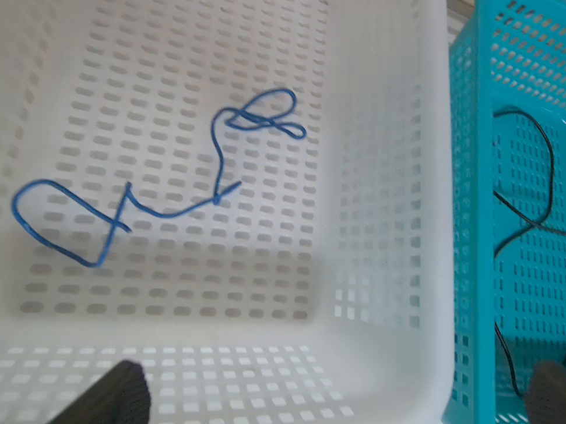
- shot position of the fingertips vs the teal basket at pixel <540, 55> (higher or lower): Lower.
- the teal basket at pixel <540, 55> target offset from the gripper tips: 7.6 inches to the right, 0.2 inches up, 12.4 inches forward.
